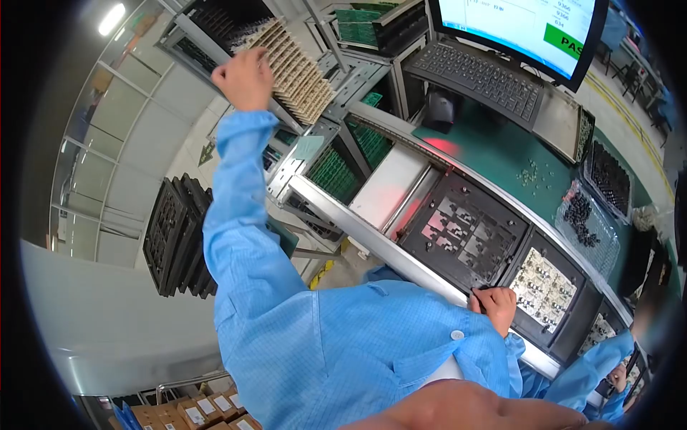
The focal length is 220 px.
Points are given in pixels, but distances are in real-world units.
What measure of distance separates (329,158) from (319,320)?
2.339 ft

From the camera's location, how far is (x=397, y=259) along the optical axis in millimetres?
483

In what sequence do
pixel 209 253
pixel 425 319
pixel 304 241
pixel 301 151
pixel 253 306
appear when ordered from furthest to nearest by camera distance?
1. pixel 304 241
2. pixel 301 151
3. pixel 209 253
4. pixel 425 319
5. pixel 253 306

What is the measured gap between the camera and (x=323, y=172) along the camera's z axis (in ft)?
2.870

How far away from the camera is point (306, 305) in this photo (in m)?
0.250

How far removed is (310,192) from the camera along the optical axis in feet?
1.931

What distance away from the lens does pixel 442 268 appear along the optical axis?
0.459 metres

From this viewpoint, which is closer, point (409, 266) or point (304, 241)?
point (409, 266)

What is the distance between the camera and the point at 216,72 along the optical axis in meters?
0.269

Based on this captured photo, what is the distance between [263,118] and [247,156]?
0.229 feet

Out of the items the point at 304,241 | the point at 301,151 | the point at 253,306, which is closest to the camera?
the point at 253,306

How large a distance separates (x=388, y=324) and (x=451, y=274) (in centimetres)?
26.0

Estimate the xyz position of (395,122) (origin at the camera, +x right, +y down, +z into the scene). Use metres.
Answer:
(0.108, -0.264, 0.572)

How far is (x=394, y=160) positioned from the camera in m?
0.650

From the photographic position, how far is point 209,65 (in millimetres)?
422

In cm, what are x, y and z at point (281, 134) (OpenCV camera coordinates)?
(-28.7, -31.6, 76.9)

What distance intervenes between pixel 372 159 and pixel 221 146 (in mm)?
797

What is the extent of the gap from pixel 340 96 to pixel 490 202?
595mm

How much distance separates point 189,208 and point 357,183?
784 mm

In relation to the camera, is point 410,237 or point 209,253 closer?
point 209,253

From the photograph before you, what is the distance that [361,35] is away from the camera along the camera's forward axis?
66.5 centimetres

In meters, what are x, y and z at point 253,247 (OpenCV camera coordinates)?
(-0.154, 0.046, 0.300)

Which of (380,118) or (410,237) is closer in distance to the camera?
(410,237)
